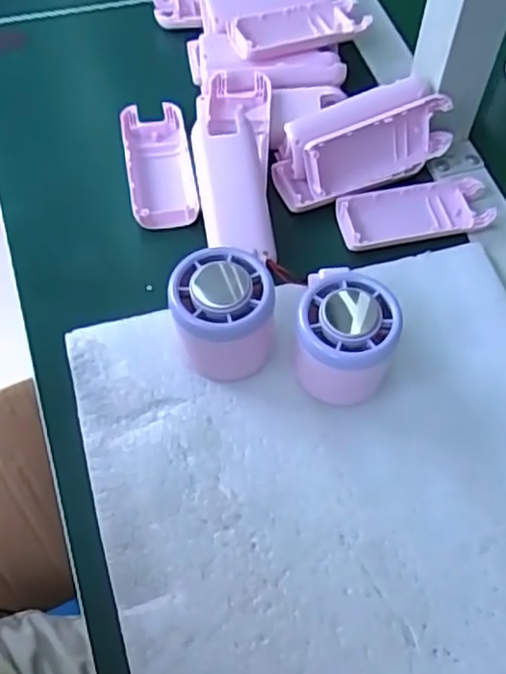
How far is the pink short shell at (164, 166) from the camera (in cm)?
43.8
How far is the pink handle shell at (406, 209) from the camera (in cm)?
43.1
